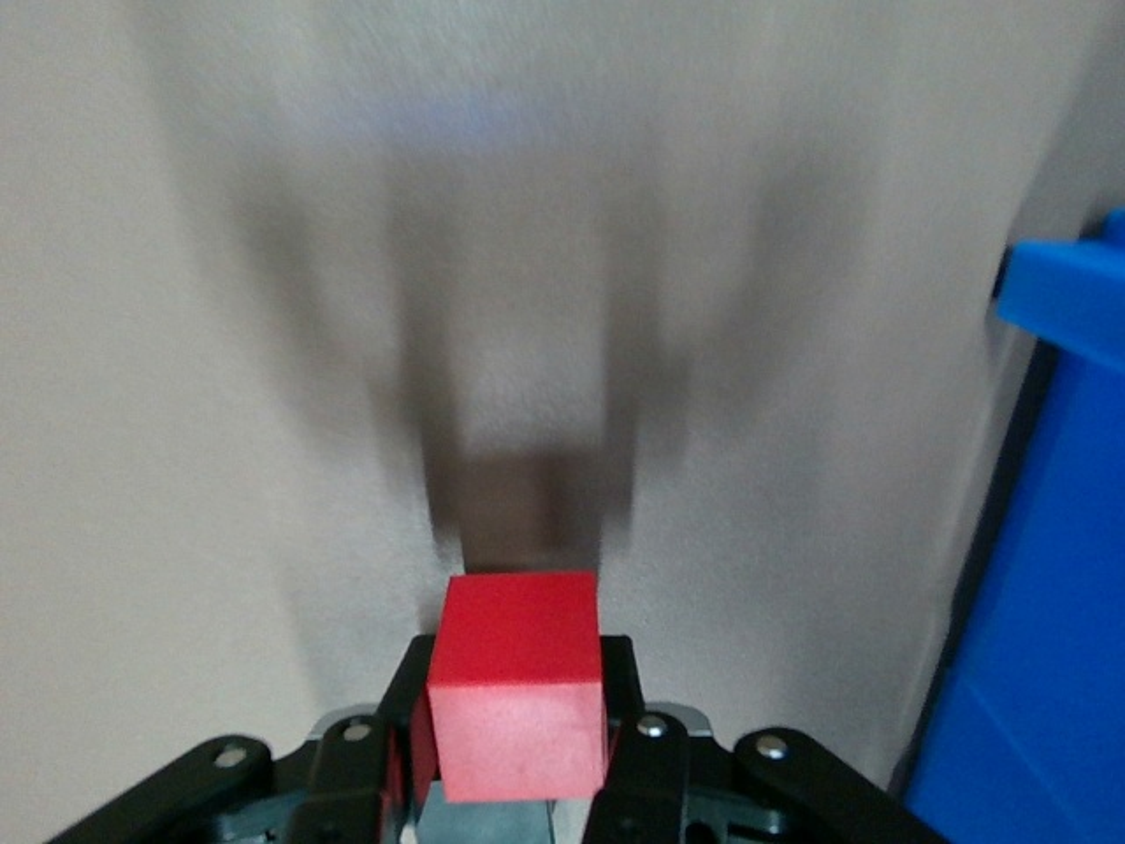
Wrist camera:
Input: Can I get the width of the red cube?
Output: 1.3 in
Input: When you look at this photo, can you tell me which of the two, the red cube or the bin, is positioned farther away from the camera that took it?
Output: the bin
